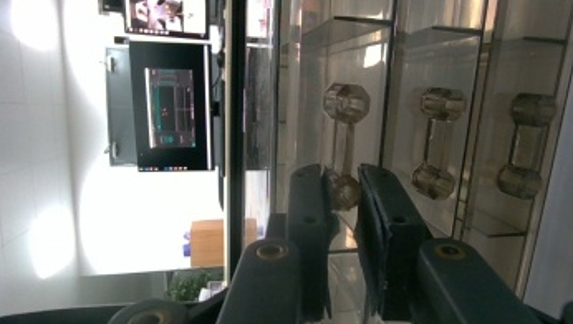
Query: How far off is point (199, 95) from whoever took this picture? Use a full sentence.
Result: The z-distance from the camera to point (199, 95) is 6.3 feet.
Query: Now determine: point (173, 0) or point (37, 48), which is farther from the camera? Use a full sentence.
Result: Of point (173, 0) and point (37, 48), the one sitting further away is point (37, 48).
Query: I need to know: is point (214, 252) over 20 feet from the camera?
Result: No
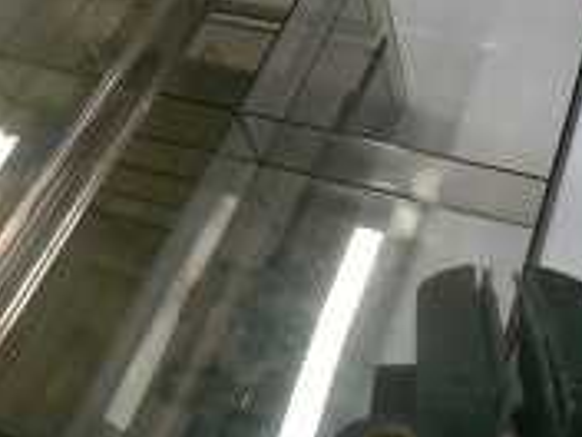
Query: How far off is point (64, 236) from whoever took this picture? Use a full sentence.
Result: The z-distance from the camera to point (64, 236) is 0.4 feet.
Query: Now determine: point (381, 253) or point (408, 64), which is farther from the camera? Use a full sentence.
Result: Of point (381, 253) and point (408, 64), the one sitting further away is point (408, 64).
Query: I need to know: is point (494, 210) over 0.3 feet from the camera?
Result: Yes
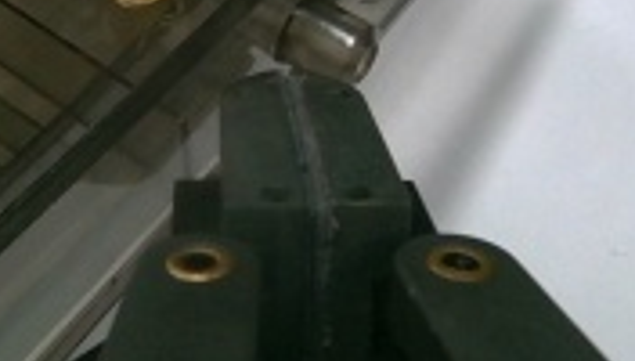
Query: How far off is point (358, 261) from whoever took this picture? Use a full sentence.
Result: The z-distance from the camera to point (358, 261) is 0.3 feet.
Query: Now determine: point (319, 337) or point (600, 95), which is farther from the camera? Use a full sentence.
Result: Of point (319, 337) and point (600, 95), the one sitting further away is point (600, 95).
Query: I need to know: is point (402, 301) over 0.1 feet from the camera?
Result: Yes
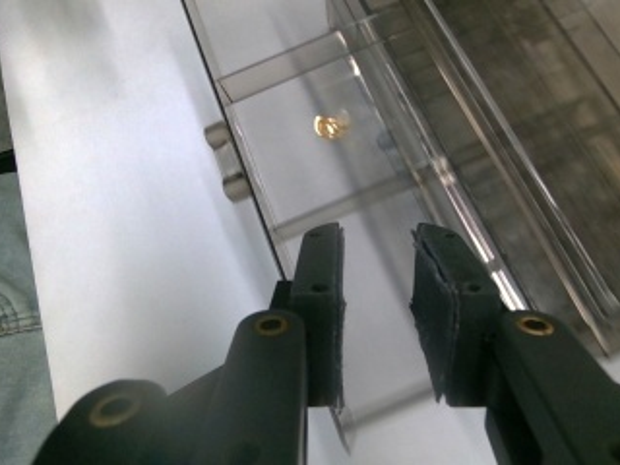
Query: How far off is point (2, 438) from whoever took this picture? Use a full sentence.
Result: The z-distance from the camera to point (2, 438) is 1.0 feet.
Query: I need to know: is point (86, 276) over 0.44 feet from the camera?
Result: Yes
